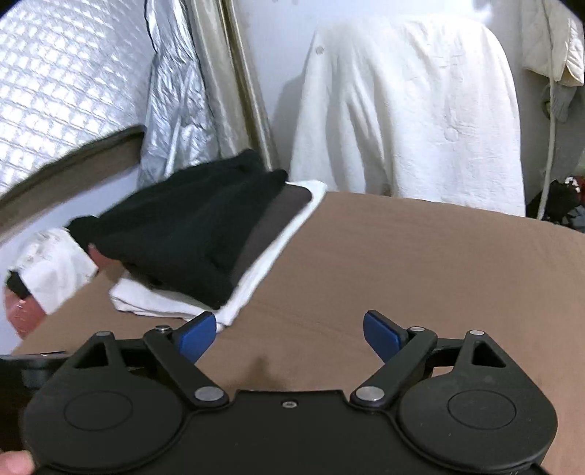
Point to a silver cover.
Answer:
(175, 95)

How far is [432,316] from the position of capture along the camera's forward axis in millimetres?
314

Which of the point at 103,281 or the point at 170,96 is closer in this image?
the point at 103,281

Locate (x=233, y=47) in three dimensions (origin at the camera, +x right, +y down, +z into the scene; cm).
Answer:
(-23.4, -88.6, 87.7)

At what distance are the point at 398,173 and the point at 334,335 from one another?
1.643 ft

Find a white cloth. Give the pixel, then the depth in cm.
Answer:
(409, 109), 57.3 cm

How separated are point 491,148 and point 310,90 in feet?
1.74

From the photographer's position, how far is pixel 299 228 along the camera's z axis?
1.781 ft

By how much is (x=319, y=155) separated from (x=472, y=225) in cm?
47.6

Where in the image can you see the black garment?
(190, 230)

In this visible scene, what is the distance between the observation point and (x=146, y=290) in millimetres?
409

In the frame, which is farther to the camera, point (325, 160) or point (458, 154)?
point (325, 160)

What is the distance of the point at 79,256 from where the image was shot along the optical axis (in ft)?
1.84

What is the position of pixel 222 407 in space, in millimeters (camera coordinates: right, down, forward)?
(-15, 34, 54)

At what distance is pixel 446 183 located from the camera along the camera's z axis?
61.1cm

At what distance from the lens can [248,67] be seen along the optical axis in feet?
3.04

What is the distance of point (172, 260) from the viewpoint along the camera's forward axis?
34.2cm

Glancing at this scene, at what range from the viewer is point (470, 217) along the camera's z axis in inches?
18.42

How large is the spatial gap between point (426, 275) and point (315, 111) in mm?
574

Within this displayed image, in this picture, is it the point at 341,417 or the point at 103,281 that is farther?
the point at 103,281
